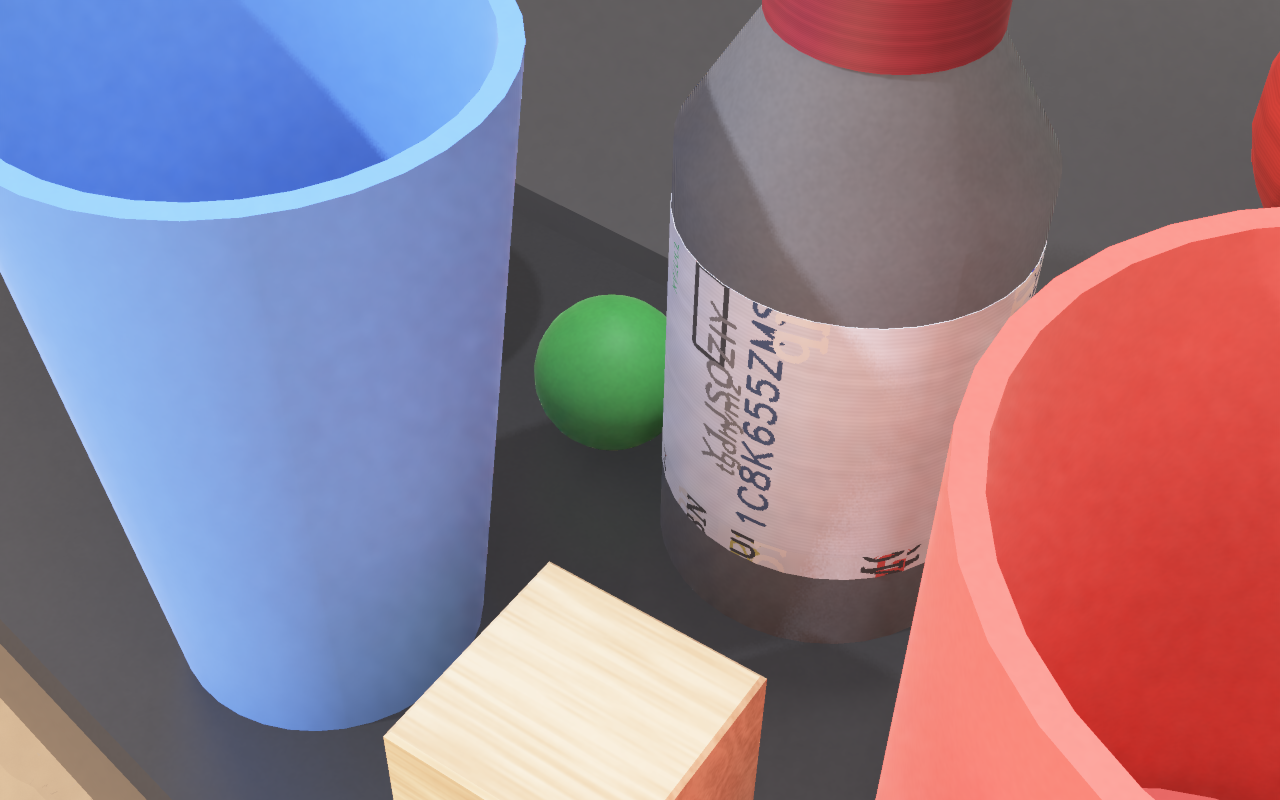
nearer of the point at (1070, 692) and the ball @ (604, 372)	The point at (1070, 692).
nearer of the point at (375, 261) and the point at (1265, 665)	The point at (375, 261).
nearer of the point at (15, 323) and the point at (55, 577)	The point at (55, 577).
